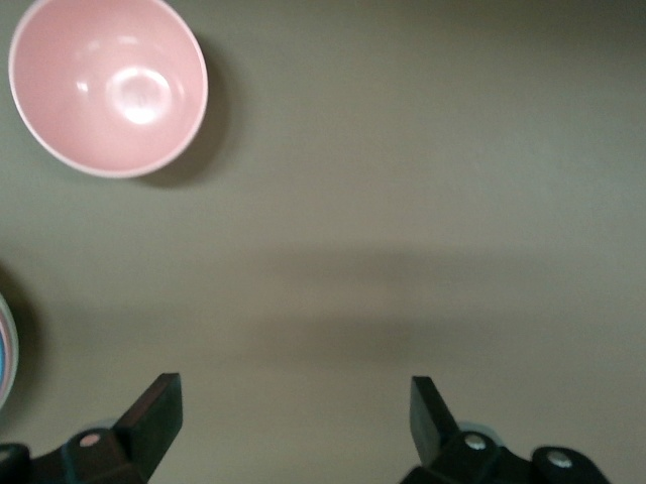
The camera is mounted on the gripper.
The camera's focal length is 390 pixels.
- the surface at 609,366 depth value: 412 millimetres
- nearer the camera, the pink bowl at 105,82 or the surface at 446,364: the pink bowl at 105,82
- sensor-to-surface at 194,58 distance: 289 millimetres
- the surface at 410,205 depth estimate: 367 millimetres
